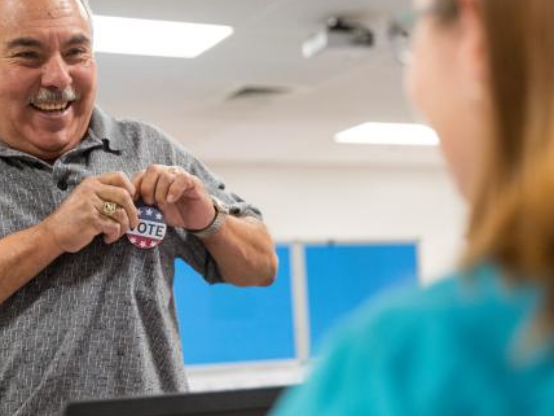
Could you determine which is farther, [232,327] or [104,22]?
[232,327]

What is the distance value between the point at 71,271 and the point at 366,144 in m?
6.64

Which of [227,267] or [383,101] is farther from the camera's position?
[383,101]

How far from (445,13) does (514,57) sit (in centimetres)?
6

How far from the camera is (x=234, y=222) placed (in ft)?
5.20

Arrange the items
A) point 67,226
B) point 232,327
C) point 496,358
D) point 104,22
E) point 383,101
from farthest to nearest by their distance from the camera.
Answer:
point 232,327
point 383,101
point 104,22
point 67,226
point 496,358

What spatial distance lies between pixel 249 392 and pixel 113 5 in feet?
10.8

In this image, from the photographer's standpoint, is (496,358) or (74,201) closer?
(496,358)

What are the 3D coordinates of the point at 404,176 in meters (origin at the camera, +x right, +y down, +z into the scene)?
(1.23, -0.30, 9.59)

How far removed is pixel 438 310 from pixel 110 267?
1.06 m

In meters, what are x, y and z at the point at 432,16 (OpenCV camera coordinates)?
(0.08, -0.10, 0.54)

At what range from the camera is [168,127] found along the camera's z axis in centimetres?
687

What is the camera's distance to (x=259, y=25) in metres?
4.44

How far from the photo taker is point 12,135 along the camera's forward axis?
60.8 inches

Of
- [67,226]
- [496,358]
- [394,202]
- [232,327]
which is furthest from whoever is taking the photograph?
[394,202]

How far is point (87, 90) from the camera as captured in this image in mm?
1572

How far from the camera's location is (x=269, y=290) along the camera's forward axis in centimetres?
784

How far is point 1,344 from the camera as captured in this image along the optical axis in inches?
54.9

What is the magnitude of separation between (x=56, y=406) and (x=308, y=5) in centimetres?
304

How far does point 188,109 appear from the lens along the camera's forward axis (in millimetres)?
6255

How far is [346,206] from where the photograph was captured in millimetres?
9171

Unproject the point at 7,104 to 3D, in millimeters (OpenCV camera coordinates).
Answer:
(-425, -163, 1536)

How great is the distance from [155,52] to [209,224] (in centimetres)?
341
